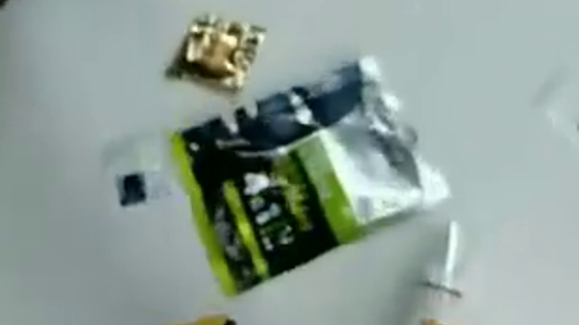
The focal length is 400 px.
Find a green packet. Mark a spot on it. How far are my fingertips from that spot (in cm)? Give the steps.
Where the fingertips would meet: pixel (346, 305), depth ≈ 12.8 cm
Green packet: pixel (288, 181), depth ≈ 25.6 cm
Ahead = object depth − fingertip depth = 25.6 − 12.8 = 12.8 cm
Right of the fingertips ≈ -2.7 cm
Down from the fingertips ≈ -3.1 cm
Total distance = √(ahead² + right² + down²) = √(12.8² + (-2.7)² + (-3.1)²) = 13.4 cm
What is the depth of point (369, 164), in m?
0.261
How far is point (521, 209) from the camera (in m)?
0.251
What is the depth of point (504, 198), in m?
0.254
